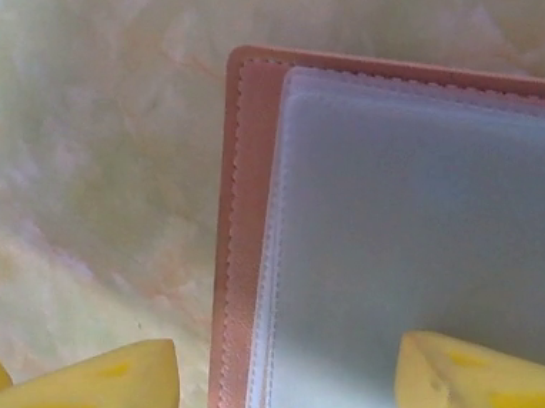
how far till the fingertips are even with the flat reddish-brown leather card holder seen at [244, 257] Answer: 3 cm
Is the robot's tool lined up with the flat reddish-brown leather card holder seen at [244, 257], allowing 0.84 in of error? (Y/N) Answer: Y
